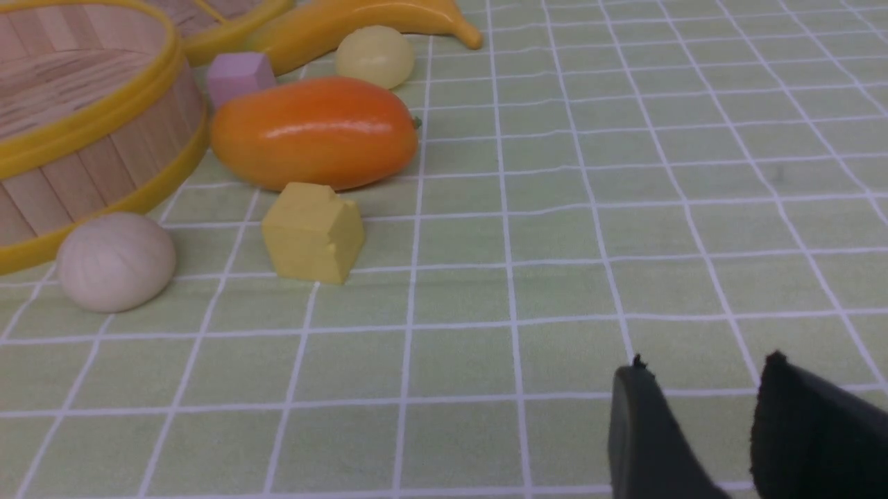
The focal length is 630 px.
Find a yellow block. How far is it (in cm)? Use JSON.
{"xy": [313, 226], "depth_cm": 29.8}
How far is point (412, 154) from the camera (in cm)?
36.5
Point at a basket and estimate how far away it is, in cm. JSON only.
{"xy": [103, 106], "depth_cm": 32.9}
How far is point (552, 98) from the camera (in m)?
0.43
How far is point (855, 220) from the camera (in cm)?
32.8
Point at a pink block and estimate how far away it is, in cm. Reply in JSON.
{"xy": [238, 73], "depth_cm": 41.0}
